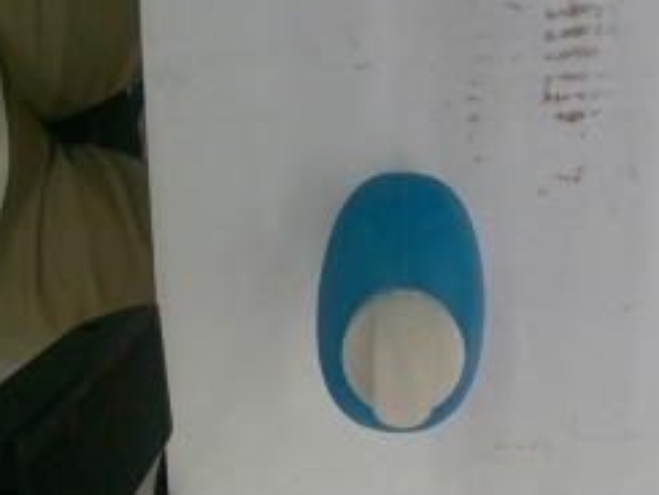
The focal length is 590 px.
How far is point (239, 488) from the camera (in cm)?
36.8
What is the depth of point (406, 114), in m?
0.33
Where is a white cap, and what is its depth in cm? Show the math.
Location: (403, 358)
Edges: (357, 309), (447, 399)
Size in the image = √((447 - 357)² + (399 - 309)²) = 127 px
Actual size ≈ 3.3 cm
Depth = focal length × actual size / size in the image = 590 × 3.3 / 127 = 15.3 cm
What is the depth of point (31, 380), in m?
0.07
